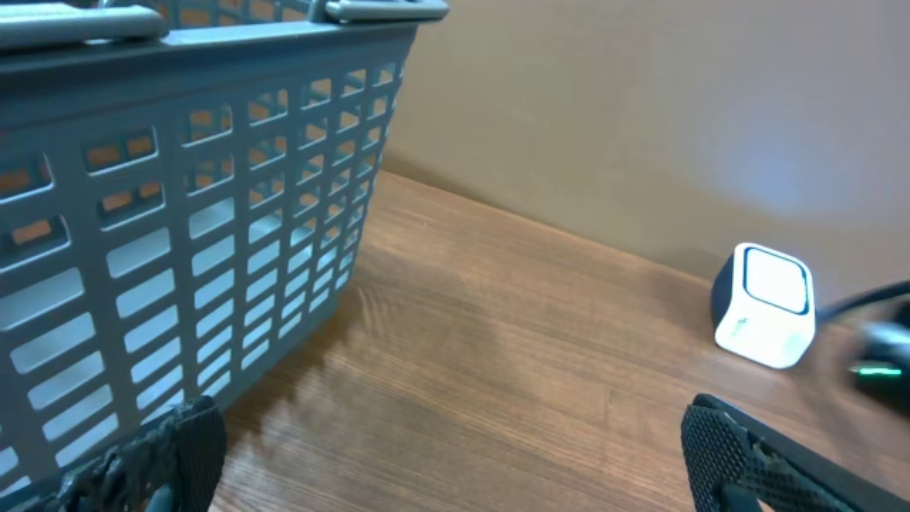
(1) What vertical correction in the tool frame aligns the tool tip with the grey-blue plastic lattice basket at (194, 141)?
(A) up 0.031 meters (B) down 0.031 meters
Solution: A
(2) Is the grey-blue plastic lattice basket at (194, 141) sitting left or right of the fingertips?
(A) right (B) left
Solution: B
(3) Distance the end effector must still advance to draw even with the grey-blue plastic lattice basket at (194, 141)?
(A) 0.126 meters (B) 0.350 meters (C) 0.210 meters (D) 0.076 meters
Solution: A
